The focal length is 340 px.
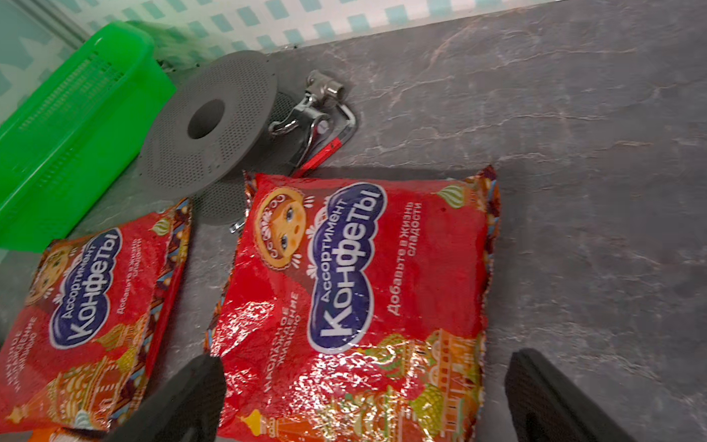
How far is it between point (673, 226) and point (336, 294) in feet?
0.764

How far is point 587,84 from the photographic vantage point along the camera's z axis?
282 mm

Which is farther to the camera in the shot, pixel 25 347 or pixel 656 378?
pixel 25 347

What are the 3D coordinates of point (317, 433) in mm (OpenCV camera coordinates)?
(-22, 126, 231)

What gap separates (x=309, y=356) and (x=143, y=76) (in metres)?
0.484

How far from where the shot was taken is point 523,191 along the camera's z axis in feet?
0.893

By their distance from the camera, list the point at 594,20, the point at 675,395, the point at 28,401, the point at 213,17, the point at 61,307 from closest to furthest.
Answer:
the point at 675,395 < the point at 594,20 < the point at 28,401 < the point at 61,307 < the point at 213,17

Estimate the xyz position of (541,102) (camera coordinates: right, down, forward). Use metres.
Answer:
(0.172, -0.102, 0.295)

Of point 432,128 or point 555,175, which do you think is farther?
point 432,128

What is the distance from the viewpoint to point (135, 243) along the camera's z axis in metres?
0.405

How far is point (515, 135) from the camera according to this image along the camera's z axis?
0.293m

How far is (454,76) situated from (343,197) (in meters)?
0.184

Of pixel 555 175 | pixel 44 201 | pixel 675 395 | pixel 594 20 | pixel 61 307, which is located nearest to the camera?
pixel 675 395

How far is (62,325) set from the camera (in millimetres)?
382

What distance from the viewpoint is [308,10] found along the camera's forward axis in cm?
47.7

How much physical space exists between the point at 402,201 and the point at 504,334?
112 millimetres

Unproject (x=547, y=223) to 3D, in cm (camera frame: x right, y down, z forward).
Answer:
(14.9, 0.1, 25.5)

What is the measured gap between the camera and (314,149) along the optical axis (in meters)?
0.387

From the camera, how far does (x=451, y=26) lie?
0.376 meters

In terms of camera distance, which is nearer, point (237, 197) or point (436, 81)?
point (436, 81)

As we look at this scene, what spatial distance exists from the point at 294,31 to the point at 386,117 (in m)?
0.270

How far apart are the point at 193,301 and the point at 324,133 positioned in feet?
0.725

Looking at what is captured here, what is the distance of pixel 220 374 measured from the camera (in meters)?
0.096
